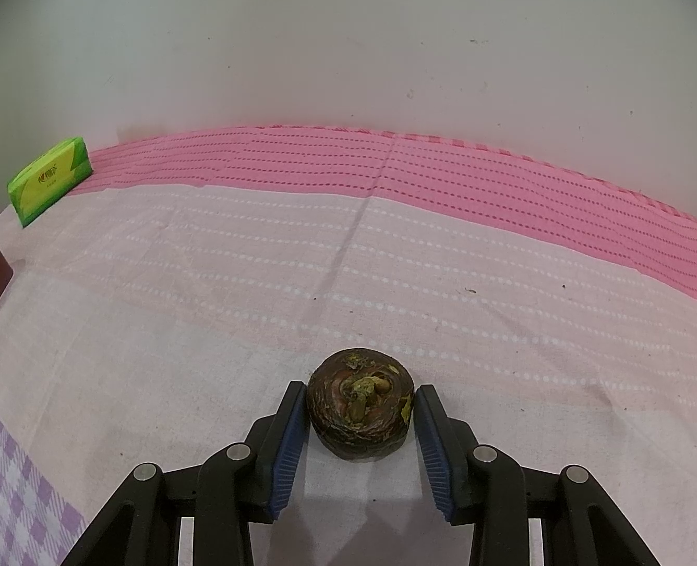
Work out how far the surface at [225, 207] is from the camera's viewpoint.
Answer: 22.8 cm
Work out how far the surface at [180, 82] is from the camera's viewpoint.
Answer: 32.7 cm
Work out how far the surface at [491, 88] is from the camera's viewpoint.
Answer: 27.0 cm
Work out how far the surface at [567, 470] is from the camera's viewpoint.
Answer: 5.8 cm
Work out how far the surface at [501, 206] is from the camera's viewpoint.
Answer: 23.2 cm
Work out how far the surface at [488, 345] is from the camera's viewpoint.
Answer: 14.3 cm
